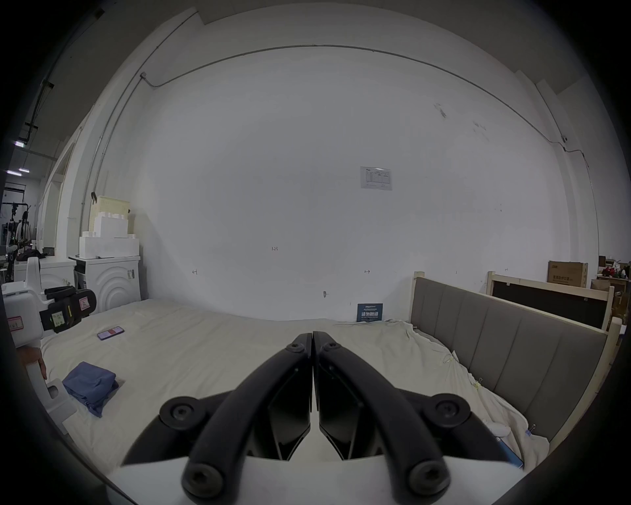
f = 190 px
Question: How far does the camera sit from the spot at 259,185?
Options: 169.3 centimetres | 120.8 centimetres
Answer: 120.8 centimetres

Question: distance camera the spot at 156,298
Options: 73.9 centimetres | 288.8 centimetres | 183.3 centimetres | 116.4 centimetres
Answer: 116.4 centimetres

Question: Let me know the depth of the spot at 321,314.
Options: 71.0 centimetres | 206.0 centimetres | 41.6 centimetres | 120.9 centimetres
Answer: 120.9 centimetres

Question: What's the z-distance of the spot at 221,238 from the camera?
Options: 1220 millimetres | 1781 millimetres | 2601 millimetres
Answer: 1220 millimetres

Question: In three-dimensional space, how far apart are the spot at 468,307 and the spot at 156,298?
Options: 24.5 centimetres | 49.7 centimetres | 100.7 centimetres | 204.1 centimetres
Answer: 204.1 centimetres

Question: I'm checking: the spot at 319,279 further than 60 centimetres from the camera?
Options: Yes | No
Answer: Yes

